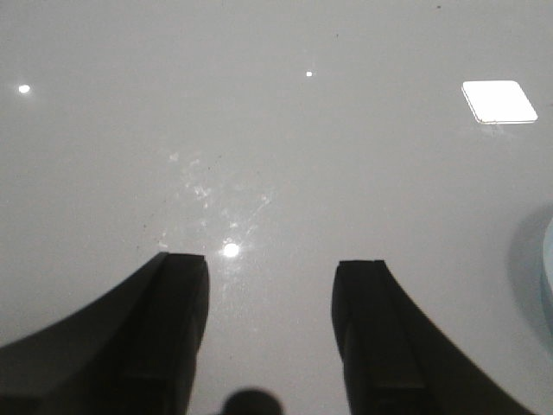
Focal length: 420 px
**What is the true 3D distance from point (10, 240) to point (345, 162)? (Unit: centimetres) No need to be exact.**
30 centimetres

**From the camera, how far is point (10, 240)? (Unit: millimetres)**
349 millimetres

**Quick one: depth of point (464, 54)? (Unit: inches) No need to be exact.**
20 inches

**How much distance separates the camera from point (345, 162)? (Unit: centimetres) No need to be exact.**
40 centimetres

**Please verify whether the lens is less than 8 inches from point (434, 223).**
no

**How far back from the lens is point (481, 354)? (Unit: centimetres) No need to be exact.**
29 centimetres

